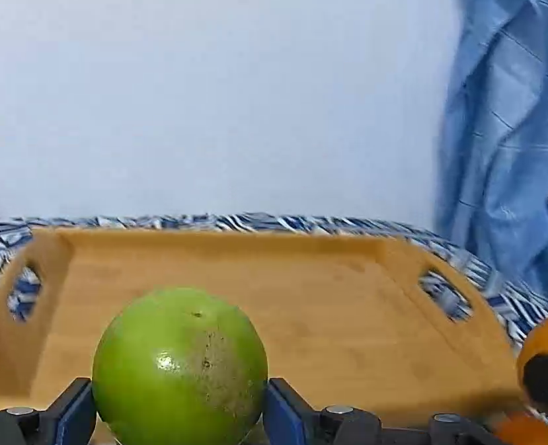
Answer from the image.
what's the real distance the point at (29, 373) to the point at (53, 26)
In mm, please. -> 440 mm.
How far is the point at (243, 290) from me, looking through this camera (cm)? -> 39.8 cm.
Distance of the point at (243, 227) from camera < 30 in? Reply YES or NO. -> YES.
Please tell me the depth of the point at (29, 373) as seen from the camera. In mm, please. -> 258 mm.
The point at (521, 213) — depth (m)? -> 0.655 m.
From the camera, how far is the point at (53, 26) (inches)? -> 20.6 in.
